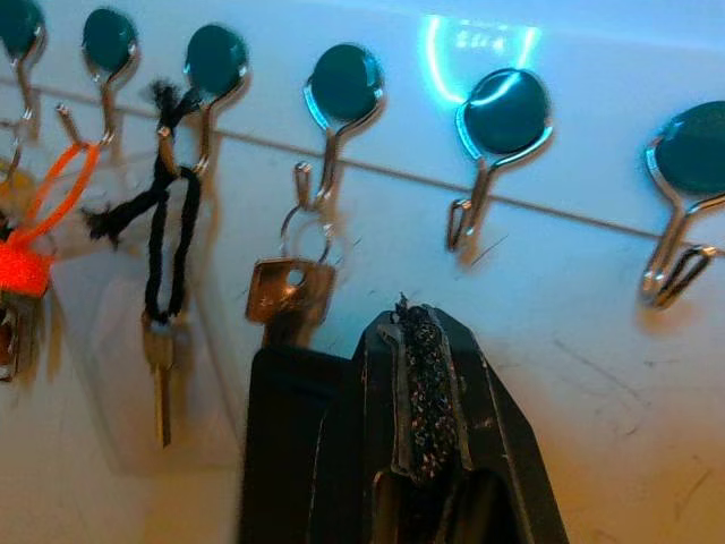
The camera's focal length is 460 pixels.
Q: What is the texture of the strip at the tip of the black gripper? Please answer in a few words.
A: Rough, grainy and speckled
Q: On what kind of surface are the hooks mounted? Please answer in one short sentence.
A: The hooks are mounted on a smooth, pale surface with a thin seam and some scuff marks.
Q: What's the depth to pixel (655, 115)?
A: Around 0.095 m
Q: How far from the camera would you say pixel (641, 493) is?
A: Around 0.107 m
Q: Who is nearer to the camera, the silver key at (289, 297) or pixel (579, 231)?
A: Pixel (579, 231)
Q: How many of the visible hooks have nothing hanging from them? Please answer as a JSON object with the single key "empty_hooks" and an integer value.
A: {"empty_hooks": 2}
